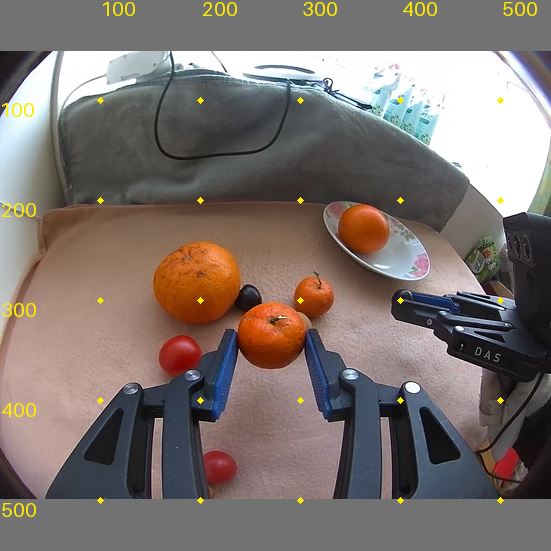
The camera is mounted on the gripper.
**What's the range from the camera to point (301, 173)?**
Somewhere near 264 mm.

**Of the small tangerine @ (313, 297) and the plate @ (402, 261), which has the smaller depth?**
Looks like the small tangerine.

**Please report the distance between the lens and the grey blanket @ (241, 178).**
That's 252 mm.

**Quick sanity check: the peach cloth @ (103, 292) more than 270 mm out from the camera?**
No.

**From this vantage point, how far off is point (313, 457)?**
About 108 mm.

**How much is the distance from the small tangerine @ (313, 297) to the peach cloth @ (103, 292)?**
208 mm or so.

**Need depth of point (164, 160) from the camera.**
Close to 219 mm.

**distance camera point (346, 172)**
Maybe 278 mm.

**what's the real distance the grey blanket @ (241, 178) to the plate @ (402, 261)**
Around 259 mm, point to point.

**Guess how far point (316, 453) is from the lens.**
110 mm from the camera.

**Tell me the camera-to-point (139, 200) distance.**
That's 249 mm.

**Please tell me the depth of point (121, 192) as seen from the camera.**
Estimated at 239 mm.

